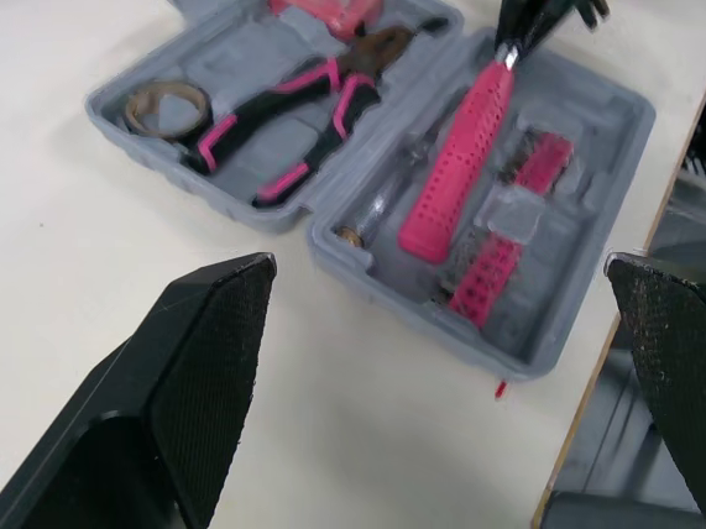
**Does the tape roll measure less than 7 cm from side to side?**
Yes.

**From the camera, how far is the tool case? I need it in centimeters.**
Approx. 28.1 cm.

